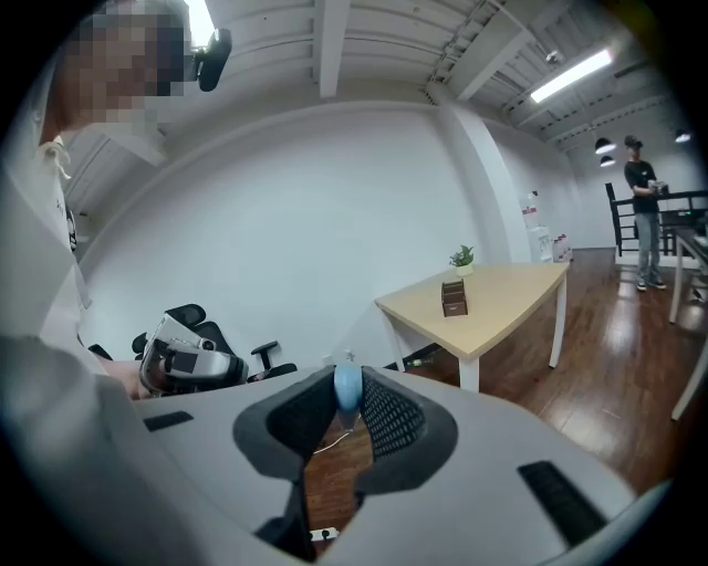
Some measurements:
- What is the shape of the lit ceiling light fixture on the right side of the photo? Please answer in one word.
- Rectangular
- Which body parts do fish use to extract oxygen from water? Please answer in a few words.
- Their gills
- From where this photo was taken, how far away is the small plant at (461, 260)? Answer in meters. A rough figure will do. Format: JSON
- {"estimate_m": 1.1}
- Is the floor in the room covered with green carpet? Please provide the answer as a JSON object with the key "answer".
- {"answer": "no"}
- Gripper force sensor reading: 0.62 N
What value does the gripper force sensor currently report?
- The gripper force sensor reports 0.62 N.
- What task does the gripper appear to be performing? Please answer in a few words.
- Holding a light blue object
